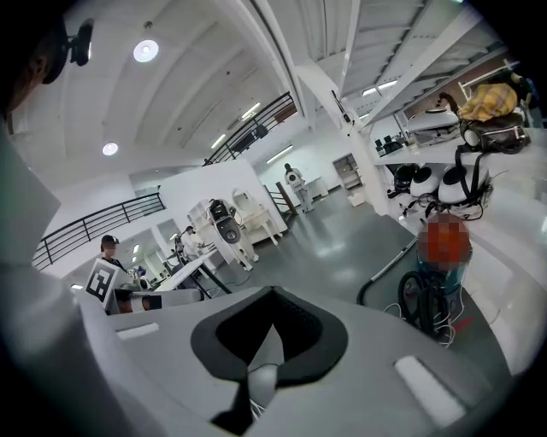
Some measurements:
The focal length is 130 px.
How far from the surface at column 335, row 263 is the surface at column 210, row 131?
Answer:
8.13 metres
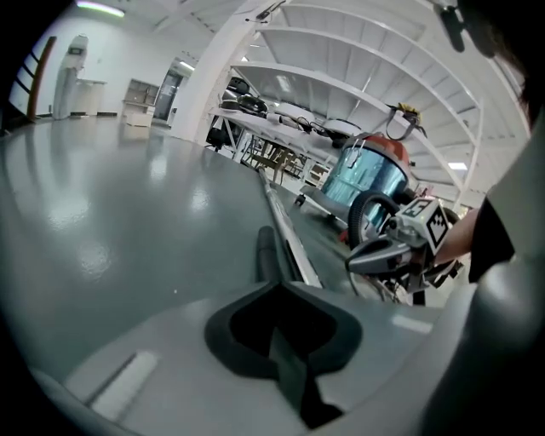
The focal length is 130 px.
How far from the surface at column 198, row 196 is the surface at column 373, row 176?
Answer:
0.51 metres
